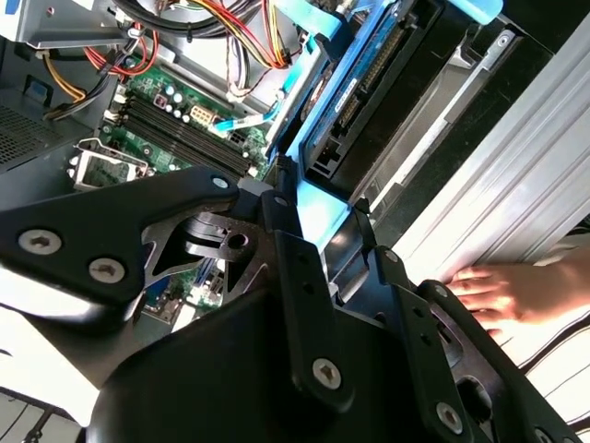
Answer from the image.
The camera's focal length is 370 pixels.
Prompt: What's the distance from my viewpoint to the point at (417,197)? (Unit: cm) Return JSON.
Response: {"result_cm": 22.0}

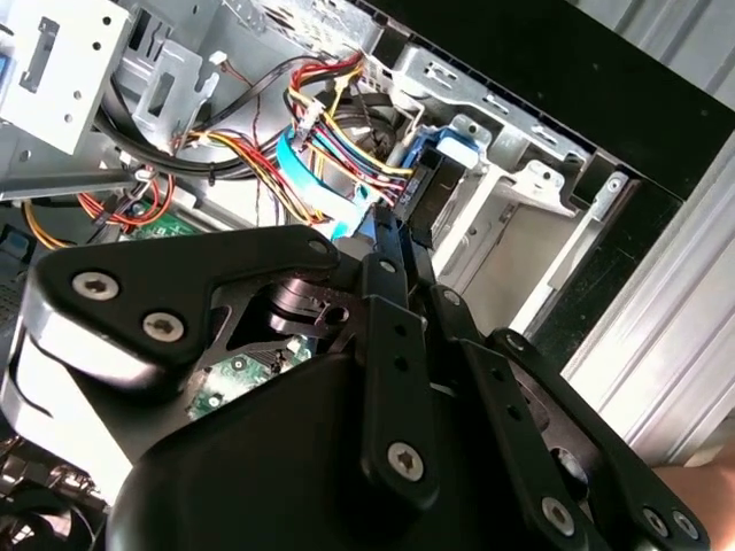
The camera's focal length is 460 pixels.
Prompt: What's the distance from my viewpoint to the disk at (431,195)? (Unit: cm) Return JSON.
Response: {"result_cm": 19.3}

